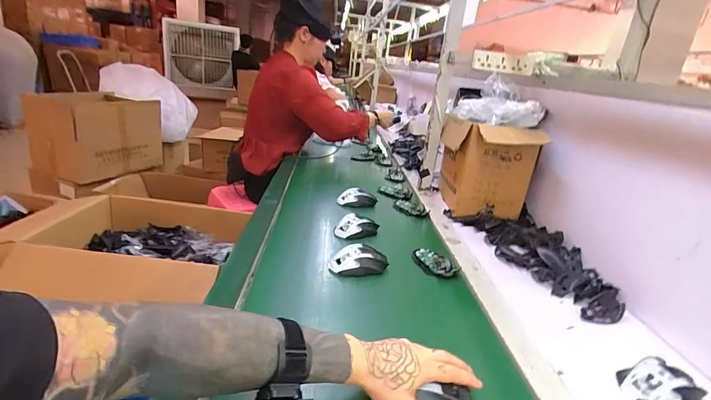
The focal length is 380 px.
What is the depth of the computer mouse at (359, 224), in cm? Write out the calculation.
Edges: (334, 227), (379, 227)
Physical span ≈ 10.5 cm
Apparent span = 379 - 334 = 45 px
Distance from the camera = focal length × physical span / apparent span = 380 × 10.5 / 45 = 88.7 cm
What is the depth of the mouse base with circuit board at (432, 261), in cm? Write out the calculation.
Edges: (412, 255), (457, 273)
Physical span ≈ 10.2 cm
Apparent span = √((457 - 412)² + (273 - 255)²) = 48 px
Distance from the camera = focal length × physical span / apparent span = 380 × 10.2 / 48 = 80.7 cm
